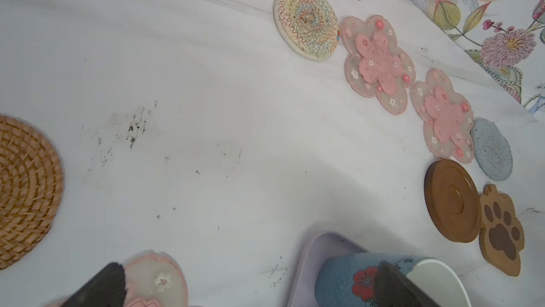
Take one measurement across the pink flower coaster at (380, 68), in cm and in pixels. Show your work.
Physical size: about 14.4 cm
Opposite edges: (374, 15), (384, 107)
Size in pixels = sqrt((384 - 374)^2 + (107 - 15)^2) = 93 px
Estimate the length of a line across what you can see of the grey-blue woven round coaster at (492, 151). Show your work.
Physical size: about 10.3 cm
Opposite edges: (486, 119), (498, 180)
Size in pixels = sqrt((498 - 486)^2 + (180 - 119)^2) = 62 px
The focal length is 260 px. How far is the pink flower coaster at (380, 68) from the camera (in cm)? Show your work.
Distance = focal length * physical size / size in pixels = 260 * 14.4 / 93 = 40.3 cm
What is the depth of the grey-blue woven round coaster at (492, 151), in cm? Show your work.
Distance = focal length * physical size / size in pixels = 260 * 10.3 / 62 = 43.2 cm
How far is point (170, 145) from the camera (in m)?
0.243
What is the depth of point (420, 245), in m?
0.338
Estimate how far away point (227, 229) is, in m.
0.244
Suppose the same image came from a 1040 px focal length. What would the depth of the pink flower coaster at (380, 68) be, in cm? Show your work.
Distance = focal length * physical size / size in pixels = 1040 * 14.4 / 93 = 161.0 cm
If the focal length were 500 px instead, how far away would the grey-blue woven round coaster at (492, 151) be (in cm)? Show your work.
Distance = focal length * physical size / size in pixels = 500 * 10.3 / 62 = 83.1 cm
